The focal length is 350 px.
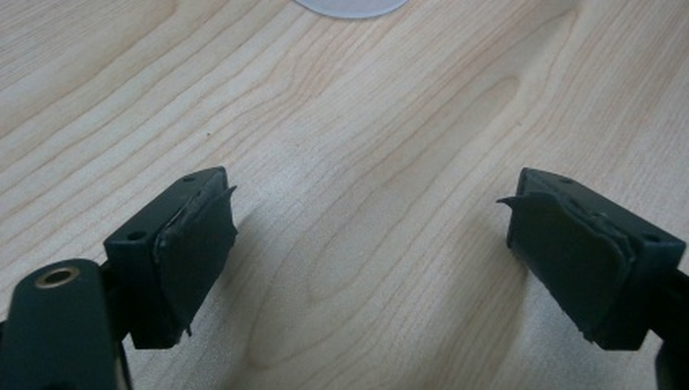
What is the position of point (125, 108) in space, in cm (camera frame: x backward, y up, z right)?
(-12.0, 3.0, -7.5)

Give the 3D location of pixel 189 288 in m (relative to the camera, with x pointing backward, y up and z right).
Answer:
(-0.070, -0.018, -0.031)

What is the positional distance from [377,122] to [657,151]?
0.092 m

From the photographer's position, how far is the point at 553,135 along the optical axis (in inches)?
4.58

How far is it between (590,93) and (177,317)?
0.144 meters

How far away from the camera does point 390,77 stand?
0.126 m

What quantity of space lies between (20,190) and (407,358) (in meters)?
0.124

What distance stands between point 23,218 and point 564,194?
0.144m

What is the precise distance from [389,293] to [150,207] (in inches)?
2.42

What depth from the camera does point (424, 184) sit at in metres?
0.109

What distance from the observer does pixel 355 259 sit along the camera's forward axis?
0.324ft

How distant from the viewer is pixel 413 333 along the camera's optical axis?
0.091 meters

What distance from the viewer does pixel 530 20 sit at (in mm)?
138

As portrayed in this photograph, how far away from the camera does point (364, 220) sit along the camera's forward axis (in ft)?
0.340

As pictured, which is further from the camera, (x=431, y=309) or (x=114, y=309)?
(x=431, y=309)

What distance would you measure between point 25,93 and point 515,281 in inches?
6.77

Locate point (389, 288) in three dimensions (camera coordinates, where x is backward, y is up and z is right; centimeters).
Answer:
(-9.6, -2.5, 1.2)

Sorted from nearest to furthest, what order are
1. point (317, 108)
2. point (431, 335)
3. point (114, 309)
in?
point (114, 309)
point (431, 335)
point (317, 108)

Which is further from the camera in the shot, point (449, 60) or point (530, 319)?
point (449, 60)

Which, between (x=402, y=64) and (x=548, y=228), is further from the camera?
(x=402, y=64)

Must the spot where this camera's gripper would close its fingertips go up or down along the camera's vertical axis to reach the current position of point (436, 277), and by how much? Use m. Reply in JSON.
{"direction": "down", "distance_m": 0.020}

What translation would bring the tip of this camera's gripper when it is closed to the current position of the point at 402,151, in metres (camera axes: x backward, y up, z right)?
(-0.002, 0.016, 0.009)

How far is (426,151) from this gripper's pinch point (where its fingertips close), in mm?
23

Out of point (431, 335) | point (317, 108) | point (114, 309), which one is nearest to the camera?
point (114, 309)

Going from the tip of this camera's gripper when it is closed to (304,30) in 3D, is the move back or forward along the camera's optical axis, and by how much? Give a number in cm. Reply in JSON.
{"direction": "forward", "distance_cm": 2.4}

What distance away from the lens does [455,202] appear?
0.106 meters

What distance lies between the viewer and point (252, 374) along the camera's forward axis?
87 millimetres
